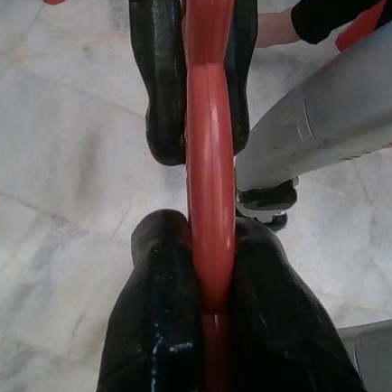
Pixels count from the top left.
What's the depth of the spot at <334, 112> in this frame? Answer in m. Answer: About 0.352 m
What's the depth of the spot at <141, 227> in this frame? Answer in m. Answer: About 0.094 m
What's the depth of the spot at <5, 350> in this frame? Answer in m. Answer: About 0.795 m
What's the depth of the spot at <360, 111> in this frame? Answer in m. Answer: About 0.337 m
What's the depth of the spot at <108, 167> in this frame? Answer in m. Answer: About 0.896 m
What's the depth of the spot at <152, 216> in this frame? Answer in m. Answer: About 0.094 m
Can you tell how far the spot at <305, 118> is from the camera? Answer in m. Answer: About 0.375 m
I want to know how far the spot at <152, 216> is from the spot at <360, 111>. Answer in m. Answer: About 0.301 m
